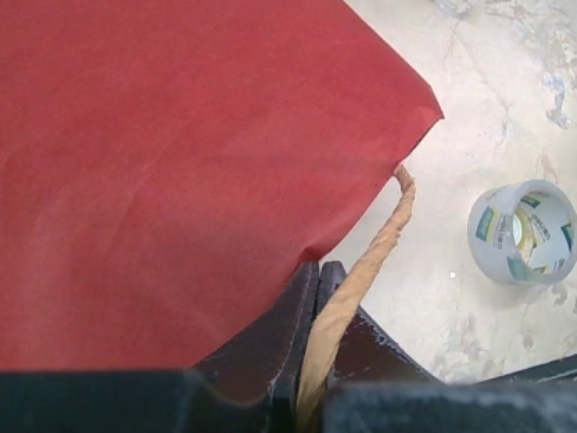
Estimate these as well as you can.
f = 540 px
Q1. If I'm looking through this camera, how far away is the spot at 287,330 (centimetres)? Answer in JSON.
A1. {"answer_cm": 9.6}

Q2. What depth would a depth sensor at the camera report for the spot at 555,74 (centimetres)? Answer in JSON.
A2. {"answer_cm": 55.9}

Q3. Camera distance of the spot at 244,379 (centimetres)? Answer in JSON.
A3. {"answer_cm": 7.5}

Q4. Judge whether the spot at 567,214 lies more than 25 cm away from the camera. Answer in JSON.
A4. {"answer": true}

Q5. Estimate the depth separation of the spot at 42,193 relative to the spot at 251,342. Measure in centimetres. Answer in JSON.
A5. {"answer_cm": 10.5}

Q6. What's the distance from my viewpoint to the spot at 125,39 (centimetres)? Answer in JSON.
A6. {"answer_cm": 21.0}

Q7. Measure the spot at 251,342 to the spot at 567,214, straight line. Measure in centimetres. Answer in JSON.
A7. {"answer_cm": 46.7}

